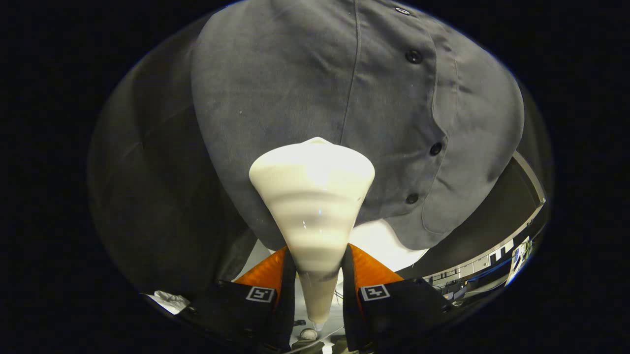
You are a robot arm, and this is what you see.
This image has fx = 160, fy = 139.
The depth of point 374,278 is 7.9 cm.
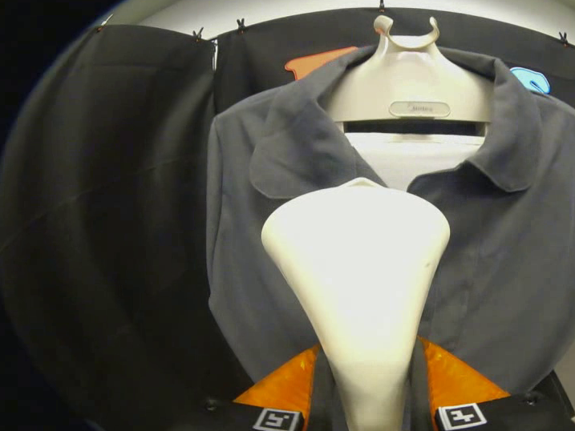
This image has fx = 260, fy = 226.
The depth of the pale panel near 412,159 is 18.0 cm.
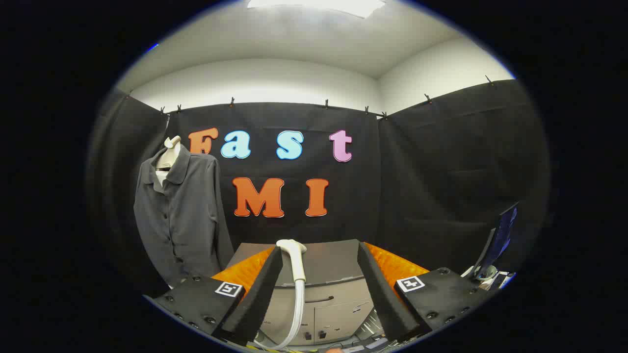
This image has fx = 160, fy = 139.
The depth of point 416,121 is 108.1 cm.
